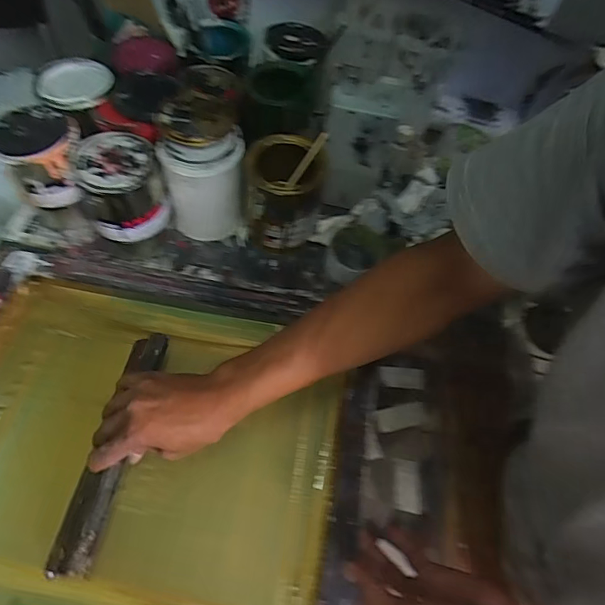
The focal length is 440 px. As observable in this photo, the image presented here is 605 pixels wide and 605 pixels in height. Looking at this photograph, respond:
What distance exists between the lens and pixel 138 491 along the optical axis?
0.467 meters

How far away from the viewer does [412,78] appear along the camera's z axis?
2.142 ft

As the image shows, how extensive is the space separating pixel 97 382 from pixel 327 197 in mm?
438

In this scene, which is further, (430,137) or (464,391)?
(430,137)

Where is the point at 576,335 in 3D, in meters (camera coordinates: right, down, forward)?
(0.168, 0.019, 0.286)

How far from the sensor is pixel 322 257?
66.1 centimetres

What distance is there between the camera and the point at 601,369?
268mm

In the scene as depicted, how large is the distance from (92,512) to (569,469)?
0.379 m

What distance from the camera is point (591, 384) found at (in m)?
0.277

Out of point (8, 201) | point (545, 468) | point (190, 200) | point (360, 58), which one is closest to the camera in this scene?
point (545, 468)

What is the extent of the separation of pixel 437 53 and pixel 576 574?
62.5 cm

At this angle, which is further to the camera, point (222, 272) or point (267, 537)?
point (222, 272)

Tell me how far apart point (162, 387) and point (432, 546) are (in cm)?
34.0

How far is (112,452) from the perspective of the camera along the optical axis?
1.285 ft

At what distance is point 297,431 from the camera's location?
0.497m

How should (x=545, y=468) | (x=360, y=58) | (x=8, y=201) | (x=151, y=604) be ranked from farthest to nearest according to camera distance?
(x=8, y=201) > (x=360, y=58) > (x=151, y=604) > (x=545, y=468)

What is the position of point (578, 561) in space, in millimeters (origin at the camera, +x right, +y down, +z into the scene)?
(176, 165, 309)

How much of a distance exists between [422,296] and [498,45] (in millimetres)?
466

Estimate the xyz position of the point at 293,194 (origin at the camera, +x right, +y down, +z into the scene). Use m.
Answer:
(-0.012, -0.137, 0.543)

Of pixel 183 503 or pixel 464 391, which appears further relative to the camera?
pixel 464 391

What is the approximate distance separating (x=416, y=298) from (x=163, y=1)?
0.704 m

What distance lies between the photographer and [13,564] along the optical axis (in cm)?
44.0

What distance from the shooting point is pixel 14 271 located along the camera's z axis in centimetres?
56.7
